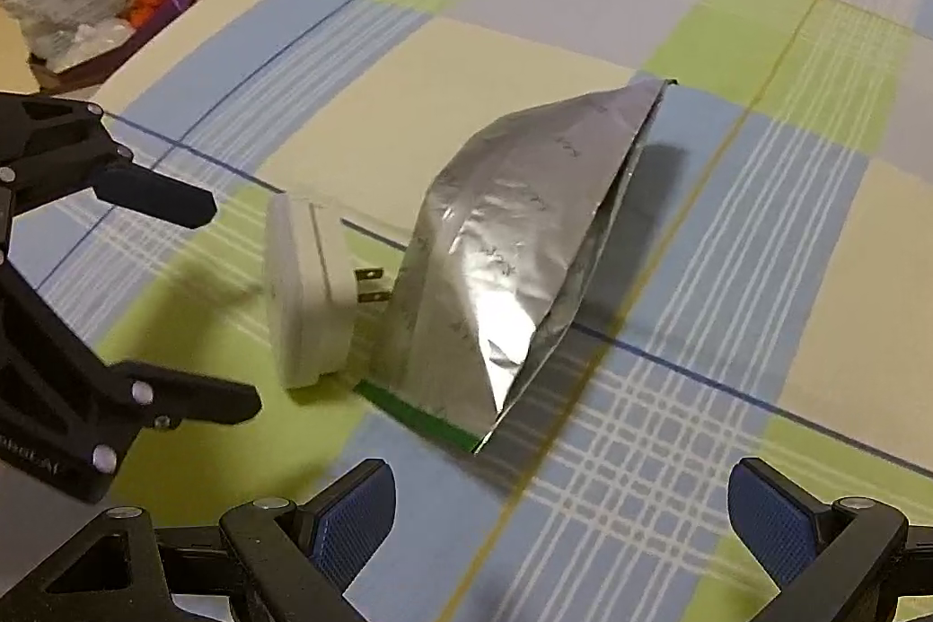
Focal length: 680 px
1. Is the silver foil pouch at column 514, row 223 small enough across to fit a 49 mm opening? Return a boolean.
False
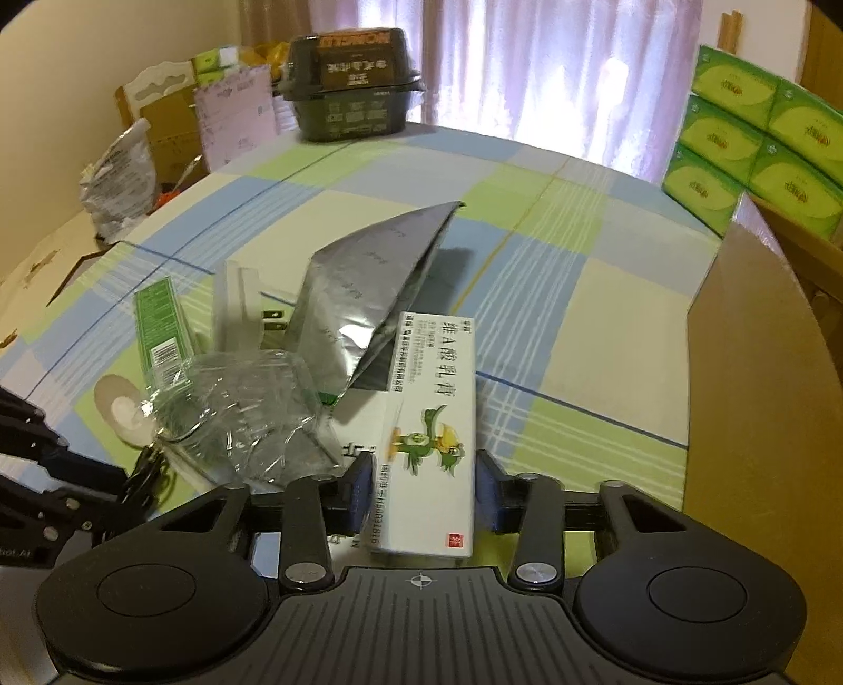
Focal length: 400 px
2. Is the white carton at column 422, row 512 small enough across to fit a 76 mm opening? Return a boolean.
True
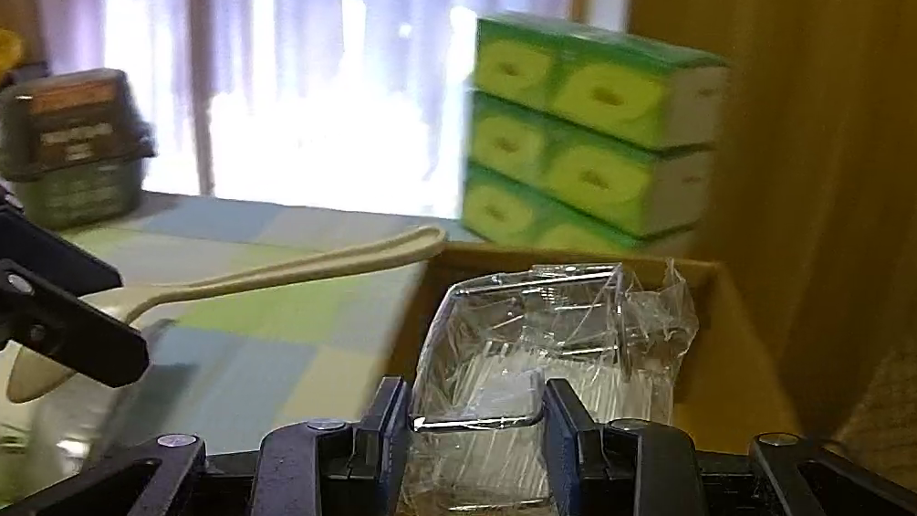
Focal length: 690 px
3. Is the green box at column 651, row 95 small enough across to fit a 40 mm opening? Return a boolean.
False
